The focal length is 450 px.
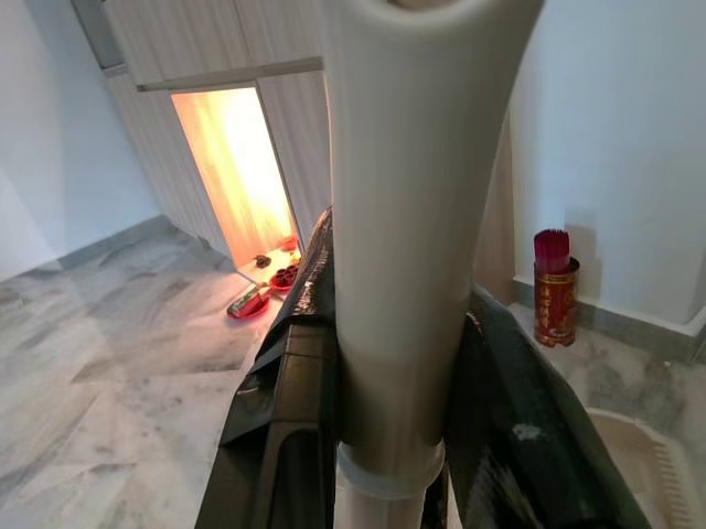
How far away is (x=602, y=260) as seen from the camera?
3.429ft

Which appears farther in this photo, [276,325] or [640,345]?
[640,345]

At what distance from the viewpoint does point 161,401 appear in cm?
123.4

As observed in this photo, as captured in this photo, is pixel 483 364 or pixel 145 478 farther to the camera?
pixel 145 478

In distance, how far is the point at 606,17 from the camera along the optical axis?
0.840 meters

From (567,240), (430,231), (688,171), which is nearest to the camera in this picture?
(430,231)

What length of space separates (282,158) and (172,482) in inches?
31.25

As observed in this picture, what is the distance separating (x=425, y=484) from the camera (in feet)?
0.287

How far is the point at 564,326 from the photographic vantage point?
1.080 m

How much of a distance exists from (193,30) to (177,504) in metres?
1.136

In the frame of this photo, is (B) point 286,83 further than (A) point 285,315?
Yes

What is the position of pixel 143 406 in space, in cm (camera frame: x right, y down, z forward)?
(-59.1, 39.7, 123.6)

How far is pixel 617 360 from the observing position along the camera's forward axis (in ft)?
3.414

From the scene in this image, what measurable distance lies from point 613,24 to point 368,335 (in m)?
1.013

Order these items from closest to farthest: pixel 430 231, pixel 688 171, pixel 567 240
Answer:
pixel 430 231
pixel 688 171
pixel 567 240

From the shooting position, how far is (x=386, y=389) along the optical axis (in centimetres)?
7.1

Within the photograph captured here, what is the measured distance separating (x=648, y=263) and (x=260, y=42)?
0.958 meters

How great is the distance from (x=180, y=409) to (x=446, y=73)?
1301 mm

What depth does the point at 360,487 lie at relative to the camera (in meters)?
0.086

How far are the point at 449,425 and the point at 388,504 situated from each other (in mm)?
26

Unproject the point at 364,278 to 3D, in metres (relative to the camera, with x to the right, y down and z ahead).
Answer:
(0.001, 0.002, 0.062)

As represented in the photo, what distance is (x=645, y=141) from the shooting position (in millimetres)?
869

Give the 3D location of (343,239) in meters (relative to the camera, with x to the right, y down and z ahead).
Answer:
(-0.002, -0.003, 0.062)
